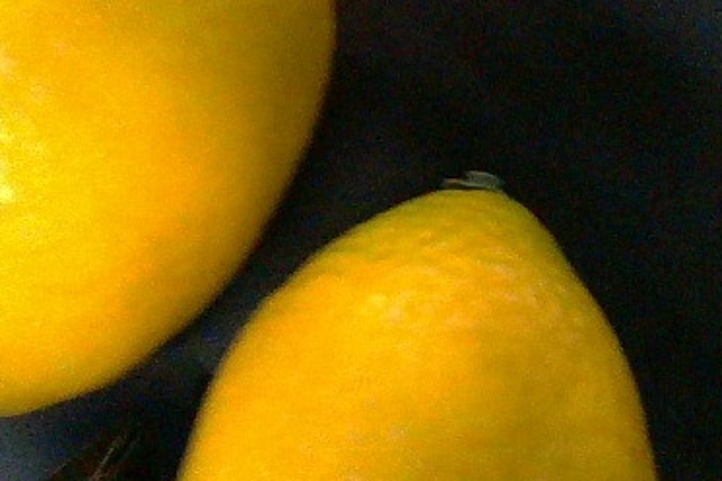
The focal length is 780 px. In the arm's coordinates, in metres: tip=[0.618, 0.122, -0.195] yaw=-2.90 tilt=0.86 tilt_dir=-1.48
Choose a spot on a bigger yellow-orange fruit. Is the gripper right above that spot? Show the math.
Bigger yellow-orange fruit: pixel (14, 84)
Where the gripper would land: (484, 442)
Error right in the picture ~ -0.050 m
Error up in the picture ~ 0.024 m
Picture right, in the arm's axes = (cos(yaw), sin(yaw)) = (cos(-2.90), sin(-2.90)) = (-0.971, -0.239)
Picture up, in the arm's axes = (-sin(yaw), cos(yaw)) = (0.239, -0.971)
Move = error right * picture right + error up * picture up = -0.050 * (-0.971, -0.239) + 0.024 * (0.239, -0.971) = (0.054, -0.011) m
Target = tip + move = (0.618, 0.122) + (0.054, -0.011) = (0.672, 0.111) m
Distance to move = sqrt(0.054**2 + (-0.011)**2) = 0.055 m
Lined up (within 0.02 m)? 0.055 >= 0.02, so no
